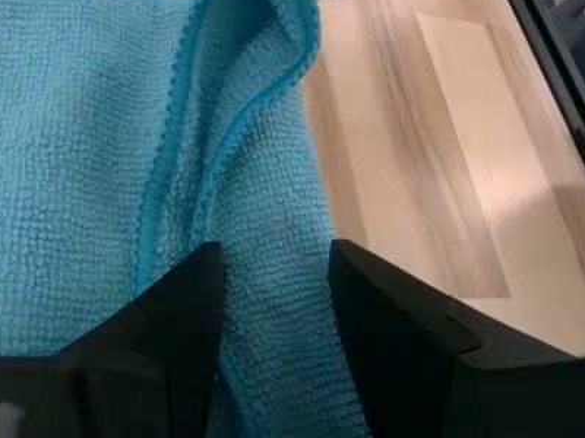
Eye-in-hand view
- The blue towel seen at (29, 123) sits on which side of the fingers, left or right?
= left
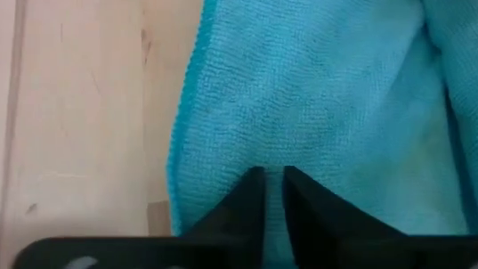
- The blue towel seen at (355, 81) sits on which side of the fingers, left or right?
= right
